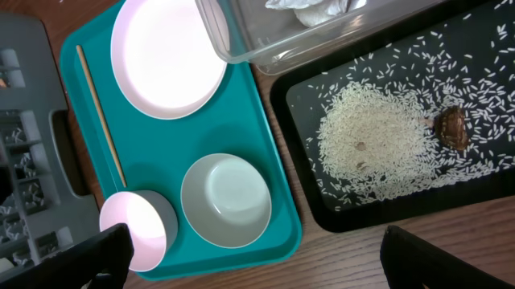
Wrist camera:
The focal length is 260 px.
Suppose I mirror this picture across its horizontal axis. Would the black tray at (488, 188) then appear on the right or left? right
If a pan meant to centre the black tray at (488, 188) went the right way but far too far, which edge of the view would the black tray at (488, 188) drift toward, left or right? left
